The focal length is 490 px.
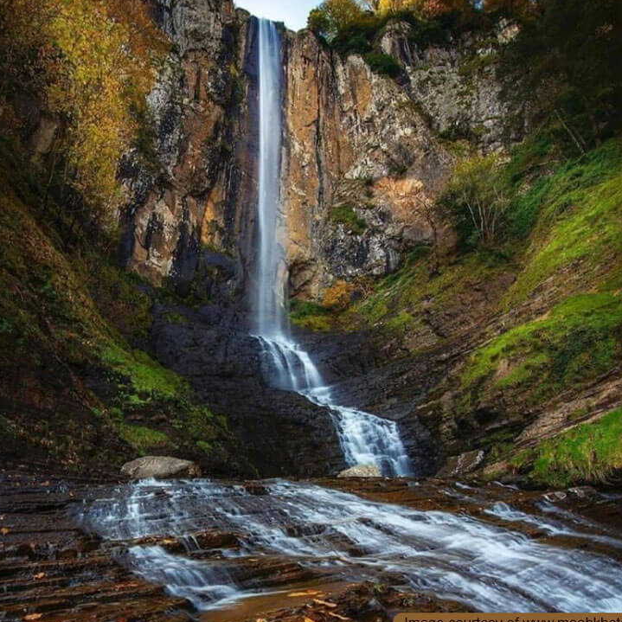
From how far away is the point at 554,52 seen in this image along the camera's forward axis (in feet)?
79.3

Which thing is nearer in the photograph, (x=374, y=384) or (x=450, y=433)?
(x=450, y=433)

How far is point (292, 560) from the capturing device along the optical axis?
5722 millimetres

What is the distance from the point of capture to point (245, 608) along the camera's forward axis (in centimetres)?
435

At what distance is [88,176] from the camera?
18.2 m

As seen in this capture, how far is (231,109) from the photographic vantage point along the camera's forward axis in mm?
38399

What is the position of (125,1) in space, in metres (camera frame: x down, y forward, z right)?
(-20.93, 32.55, -12.55)

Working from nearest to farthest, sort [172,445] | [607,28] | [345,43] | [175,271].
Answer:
[172,445]
[607,28]
[175,271]
[345,43]

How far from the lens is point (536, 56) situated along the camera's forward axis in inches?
1037

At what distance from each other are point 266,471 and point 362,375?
948 cm

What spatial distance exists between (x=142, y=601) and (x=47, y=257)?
44.2ft

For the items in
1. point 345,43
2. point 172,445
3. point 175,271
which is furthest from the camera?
point 345,43

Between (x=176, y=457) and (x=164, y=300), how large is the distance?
16.7 m

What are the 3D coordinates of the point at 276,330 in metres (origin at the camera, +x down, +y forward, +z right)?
(1.28, 33.11, -2.34)

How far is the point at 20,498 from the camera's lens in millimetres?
7291

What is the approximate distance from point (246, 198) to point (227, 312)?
1024 centimetres

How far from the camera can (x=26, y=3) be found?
1435cm

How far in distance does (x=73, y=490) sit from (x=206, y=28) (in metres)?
38.8

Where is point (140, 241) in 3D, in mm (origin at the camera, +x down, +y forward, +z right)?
(-4133, 28971, -10133)

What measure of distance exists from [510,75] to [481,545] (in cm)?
3351

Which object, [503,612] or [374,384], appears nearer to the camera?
[503,612]

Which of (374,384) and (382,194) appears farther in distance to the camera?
(382,194)

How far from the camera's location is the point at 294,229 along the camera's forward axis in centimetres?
3837
